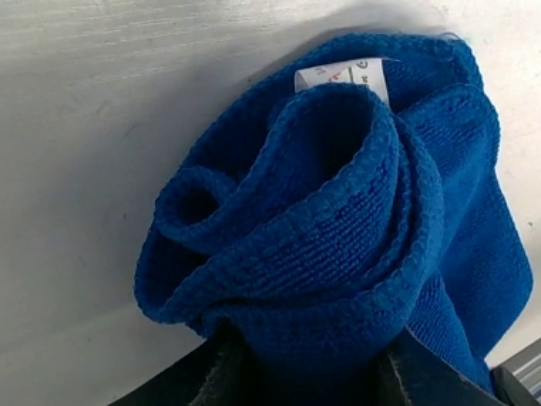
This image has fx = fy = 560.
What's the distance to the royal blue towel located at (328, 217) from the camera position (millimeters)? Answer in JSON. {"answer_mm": 99}
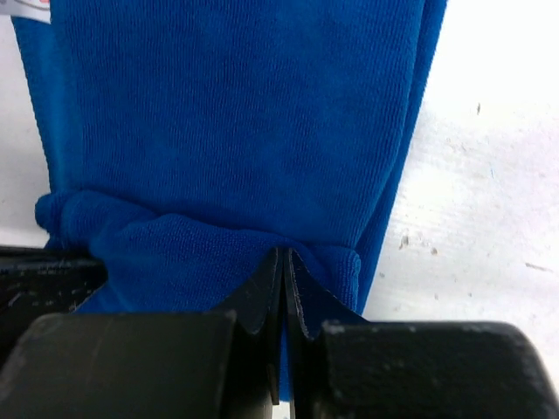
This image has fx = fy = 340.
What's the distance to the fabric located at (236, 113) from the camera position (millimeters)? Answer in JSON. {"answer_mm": 135}
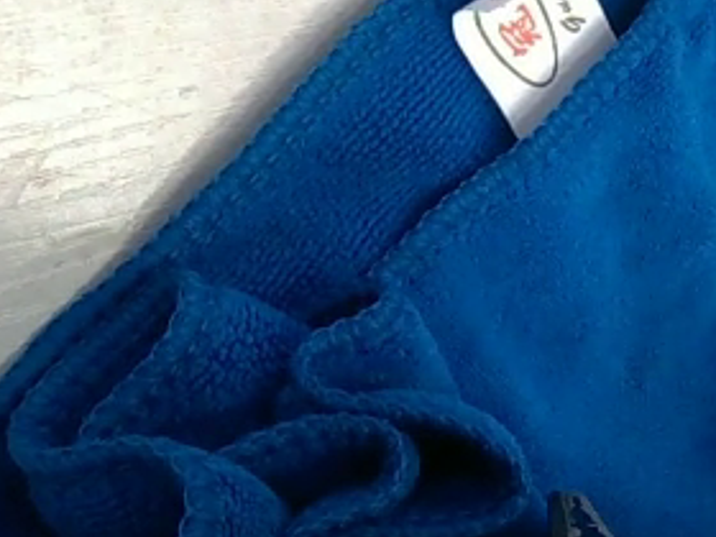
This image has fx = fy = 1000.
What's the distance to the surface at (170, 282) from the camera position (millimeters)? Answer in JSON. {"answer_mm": 130}
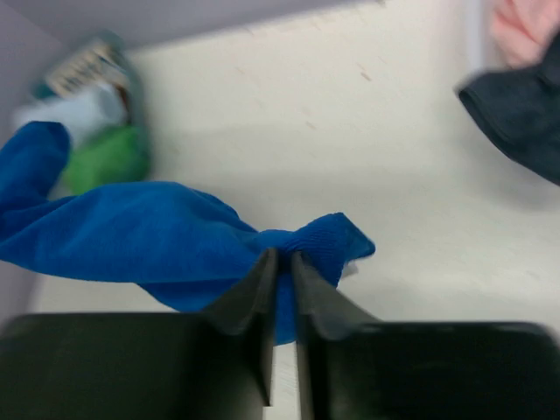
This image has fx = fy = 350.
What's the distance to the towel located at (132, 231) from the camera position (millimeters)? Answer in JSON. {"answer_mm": 202}
